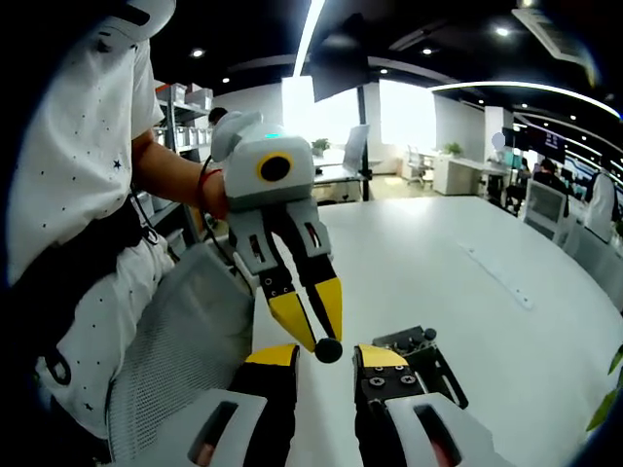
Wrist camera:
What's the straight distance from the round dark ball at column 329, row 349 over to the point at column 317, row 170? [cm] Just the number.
101.8
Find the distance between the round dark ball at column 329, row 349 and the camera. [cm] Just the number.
11.5
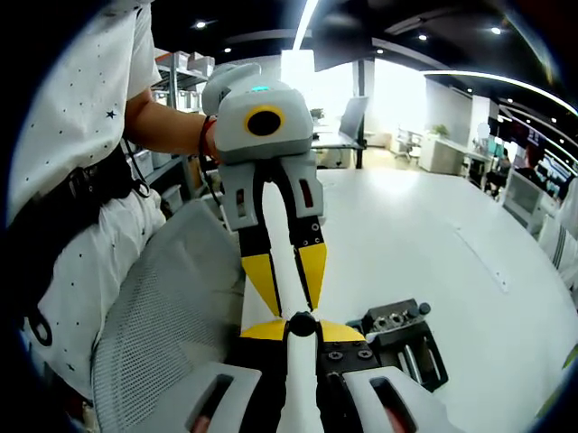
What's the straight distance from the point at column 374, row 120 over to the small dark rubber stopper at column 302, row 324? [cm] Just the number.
480.7
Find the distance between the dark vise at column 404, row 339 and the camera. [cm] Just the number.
19.3
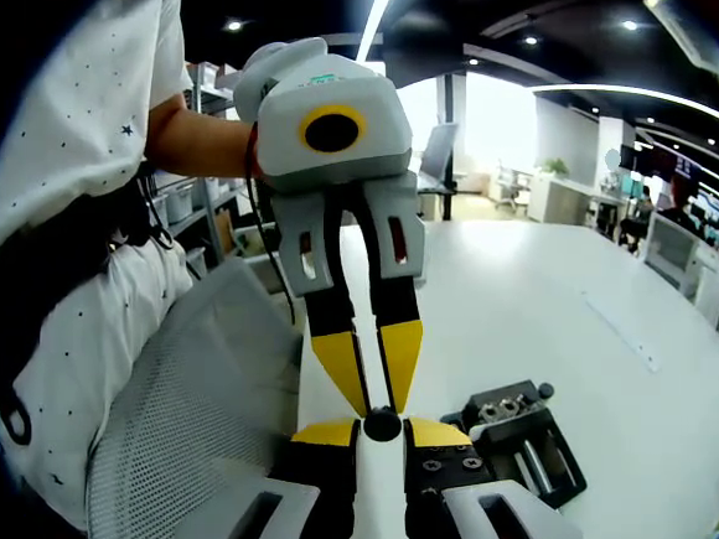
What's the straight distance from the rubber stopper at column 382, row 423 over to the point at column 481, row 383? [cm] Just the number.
23.9
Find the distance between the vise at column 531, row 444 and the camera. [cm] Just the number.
17.1
